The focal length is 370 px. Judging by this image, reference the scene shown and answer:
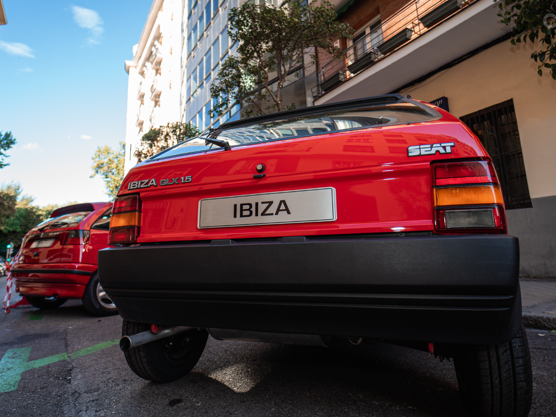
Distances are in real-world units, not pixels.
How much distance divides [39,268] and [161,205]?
388cm

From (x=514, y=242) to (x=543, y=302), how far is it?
3699mm

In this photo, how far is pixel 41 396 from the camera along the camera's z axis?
2203 millimetres

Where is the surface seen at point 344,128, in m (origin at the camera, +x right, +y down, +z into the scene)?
(0.32, -0.39, 1.75)

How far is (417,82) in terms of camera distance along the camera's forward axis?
28.9ft

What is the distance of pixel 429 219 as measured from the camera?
1322 mm

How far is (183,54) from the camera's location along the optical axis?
2791 centimetres

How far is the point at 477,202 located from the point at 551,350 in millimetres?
2193

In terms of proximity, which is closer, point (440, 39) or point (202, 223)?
point (202, 223)

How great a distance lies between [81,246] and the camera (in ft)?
15.7

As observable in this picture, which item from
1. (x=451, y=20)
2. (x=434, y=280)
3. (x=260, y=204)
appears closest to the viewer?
(x=434, y=280)

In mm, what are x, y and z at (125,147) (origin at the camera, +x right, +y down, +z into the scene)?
(-18764, -7565, 47947)

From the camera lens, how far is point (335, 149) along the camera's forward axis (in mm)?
1534

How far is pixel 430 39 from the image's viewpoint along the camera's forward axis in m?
7.36

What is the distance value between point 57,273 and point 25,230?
159 ft

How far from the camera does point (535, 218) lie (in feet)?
20.8

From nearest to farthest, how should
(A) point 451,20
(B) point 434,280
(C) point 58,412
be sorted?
(B) point 434,280, (C) point 58,412, (A) point 451,20

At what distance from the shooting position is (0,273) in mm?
21681

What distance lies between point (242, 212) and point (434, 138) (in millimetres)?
858

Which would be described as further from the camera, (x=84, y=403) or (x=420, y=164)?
(x=84, y=403)

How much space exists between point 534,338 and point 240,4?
17.7 m

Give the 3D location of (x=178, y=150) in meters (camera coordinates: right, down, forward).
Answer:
(-0.54, -0.32, 2.11)

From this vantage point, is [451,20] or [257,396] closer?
[257,396]
